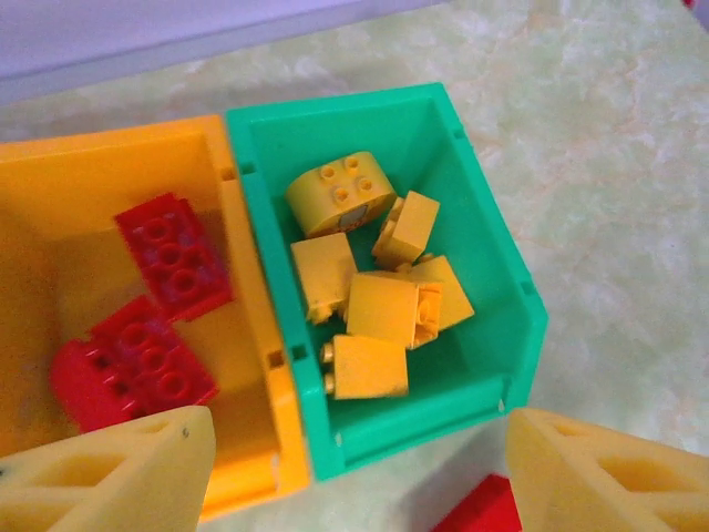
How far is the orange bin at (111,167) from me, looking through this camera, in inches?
8 in
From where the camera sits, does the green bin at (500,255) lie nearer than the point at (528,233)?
Yes
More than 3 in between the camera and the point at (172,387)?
Yes
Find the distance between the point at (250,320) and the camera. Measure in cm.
18 cm
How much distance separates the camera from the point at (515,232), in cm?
31 cm
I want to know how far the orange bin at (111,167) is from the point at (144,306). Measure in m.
0.07 m
